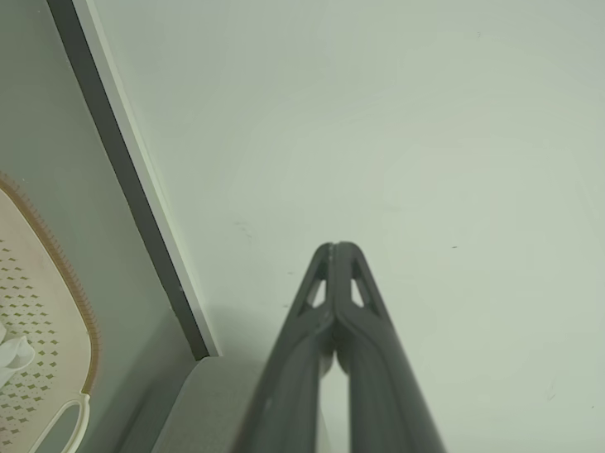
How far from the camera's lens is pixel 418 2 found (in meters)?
0.530

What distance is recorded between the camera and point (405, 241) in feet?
2.271

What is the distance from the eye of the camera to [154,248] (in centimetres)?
77.9

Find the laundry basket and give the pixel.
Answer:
(41,289)

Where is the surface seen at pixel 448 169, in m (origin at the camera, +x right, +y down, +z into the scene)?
(0.230, -0.091, 0.622)

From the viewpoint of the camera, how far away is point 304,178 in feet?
2.207

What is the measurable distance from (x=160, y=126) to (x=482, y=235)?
56.0 centimetres

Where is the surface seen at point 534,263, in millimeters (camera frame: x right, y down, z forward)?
(395, 63, 654)

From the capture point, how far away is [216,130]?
0.653 m

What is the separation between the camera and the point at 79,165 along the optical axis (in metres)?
0.658

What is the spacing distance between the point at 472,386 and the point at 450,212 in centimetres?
38.7

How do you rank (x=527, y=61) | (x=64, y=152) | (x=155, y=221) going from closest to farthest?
(x=527, y=61), (x=64, y=152), (x=155, y=221)

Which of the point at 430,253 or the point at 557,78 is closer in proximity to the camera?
the point at 557,78

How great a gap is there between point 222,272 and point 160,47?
1.313 feet

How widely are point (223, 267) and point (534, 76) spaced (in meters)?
0.607

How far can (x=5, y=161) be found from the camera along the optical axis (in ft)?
1.764

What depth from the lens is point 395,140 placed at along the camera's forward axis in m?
0.619

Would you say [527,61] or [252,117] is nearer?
[527,61]
